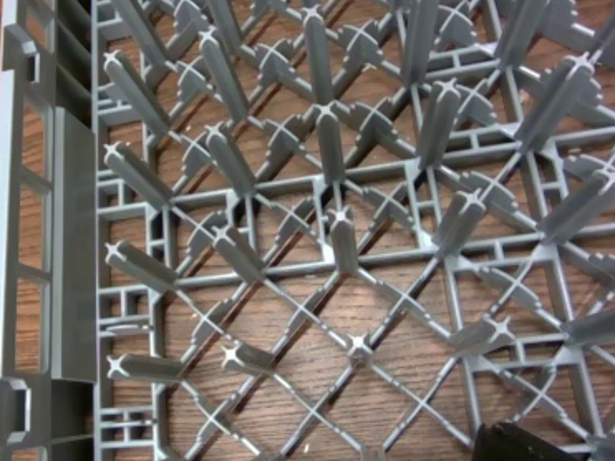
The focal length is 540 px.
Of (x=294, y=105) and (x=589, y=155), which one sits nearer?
(x=589, y=155)

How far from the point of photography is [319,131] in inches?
10.22

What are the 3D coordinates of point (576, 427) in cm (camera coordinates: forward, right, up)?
(27.2, 12.5, -9.3)

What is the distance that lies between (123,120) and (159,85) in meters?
0.04

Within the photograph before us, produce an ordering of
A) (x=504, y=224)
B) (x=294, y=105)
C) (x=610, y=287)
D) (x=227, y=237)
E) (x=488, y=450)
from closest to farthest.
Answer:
1. (x=488, y=450)
2. (x=227, y=237)
3. (x=610, y=287)
4. (x=504, y=224)
5. (x=294, y=105)

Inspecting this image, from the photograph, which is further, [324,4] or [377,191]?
[324,4]

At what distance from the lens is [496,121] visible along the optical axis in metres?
0.32

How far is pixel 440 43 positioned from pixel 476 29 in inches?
1.16

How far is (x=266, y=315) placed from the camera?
314 mm

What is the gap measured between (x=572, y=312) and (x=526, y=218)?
54mm

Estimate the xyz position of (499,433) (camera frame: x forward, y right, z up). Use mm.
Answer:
(93, 31, -34)

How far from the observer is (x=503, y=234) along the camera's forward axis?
0.31m

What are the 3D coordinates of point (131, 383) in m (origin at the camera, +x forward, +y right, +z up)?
(0.308, -0.105, -0.092)

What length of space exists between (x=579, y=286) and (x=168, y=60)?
0.911ft

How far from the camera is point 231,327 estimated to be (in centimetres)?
31.5

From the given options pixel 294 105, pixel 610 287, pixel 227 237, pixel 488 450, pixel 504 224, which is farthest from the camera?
pixel 294 105

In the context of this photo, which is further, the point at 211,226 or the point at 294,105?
the point at 294,105

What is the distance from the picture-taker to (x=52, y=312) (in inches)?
10.50

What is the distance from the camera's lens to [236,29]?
1.111ft

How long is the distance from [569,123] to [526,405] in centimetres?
15.8

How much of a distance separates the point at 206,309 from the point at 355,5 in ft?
0.72

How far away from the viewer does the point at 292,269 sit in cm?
30.8

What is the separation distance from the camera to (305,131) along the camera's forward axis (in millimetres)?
340
